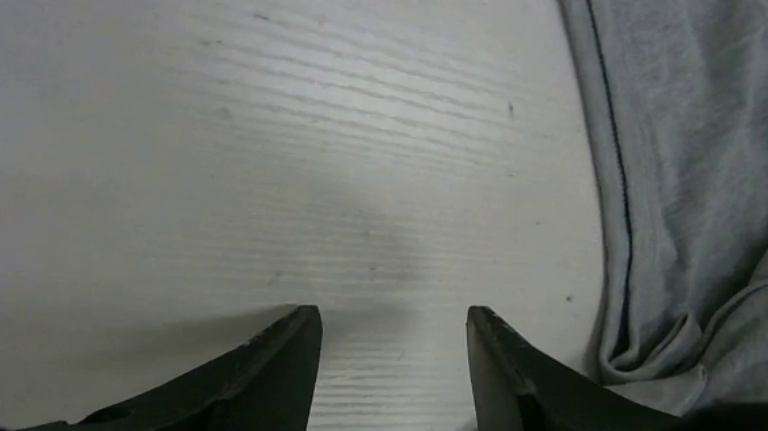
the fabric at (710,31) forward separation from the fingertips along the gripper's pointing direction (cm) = 12
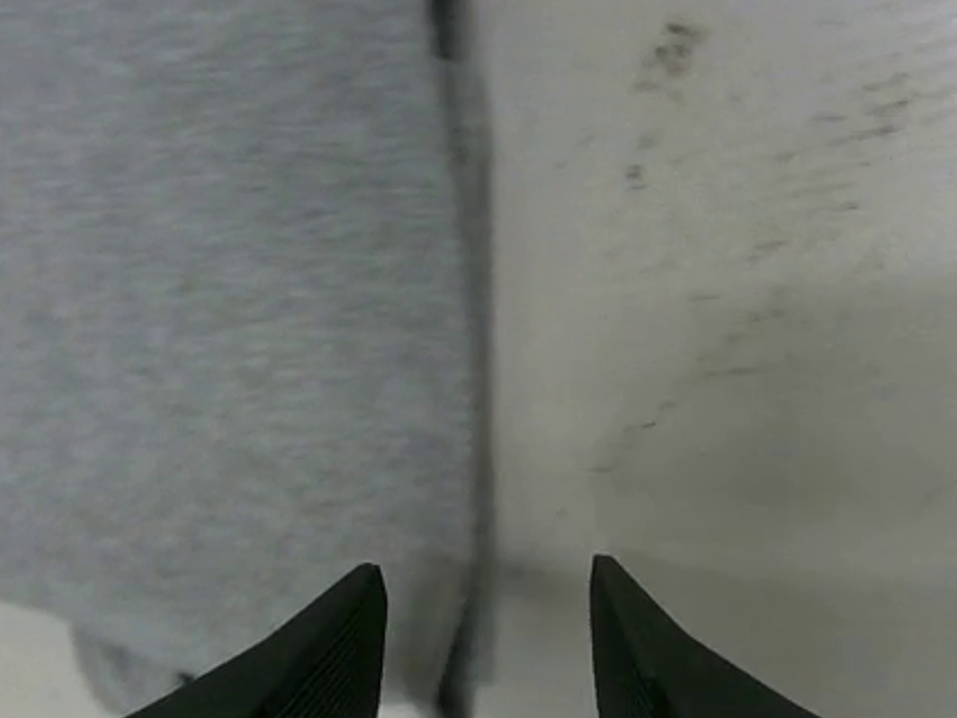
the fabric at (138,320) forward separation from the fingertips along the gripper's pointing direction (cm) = 8
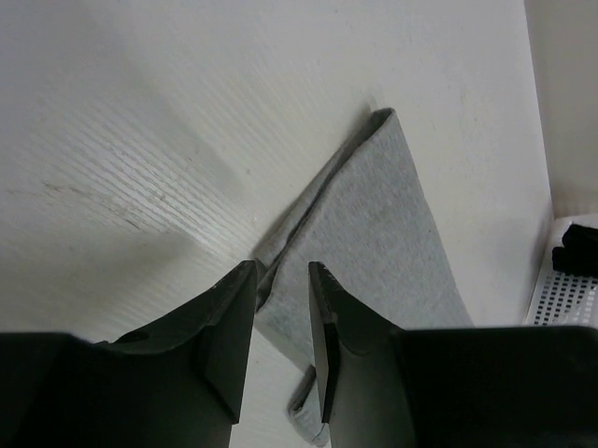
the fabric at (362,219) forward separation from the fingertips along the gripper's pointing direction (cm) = 8
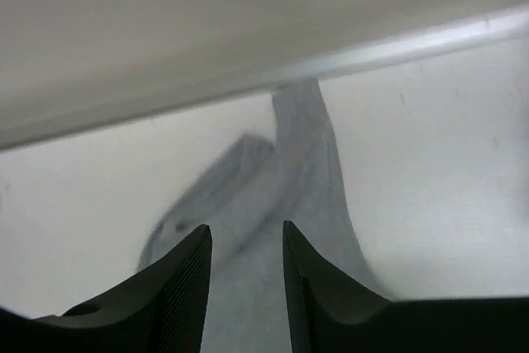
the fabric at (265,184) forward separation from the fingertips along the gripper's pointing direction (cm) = 15
